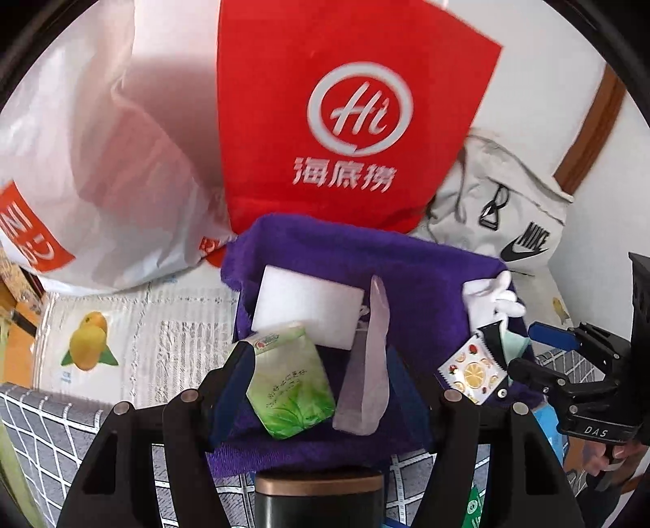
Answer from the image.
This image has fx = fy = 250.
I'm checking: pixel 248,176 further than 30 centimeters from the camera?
nope
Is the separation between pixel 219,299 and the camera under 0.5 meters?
yep
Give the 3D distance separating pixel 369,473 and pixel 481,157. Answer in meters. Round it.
0.34 meters
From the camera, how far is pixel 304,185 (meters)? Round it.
0.22 meters
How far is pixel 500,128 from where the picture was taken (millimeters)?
290 millimeters
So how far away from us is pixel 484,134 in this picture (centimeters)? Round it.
22 centimeters
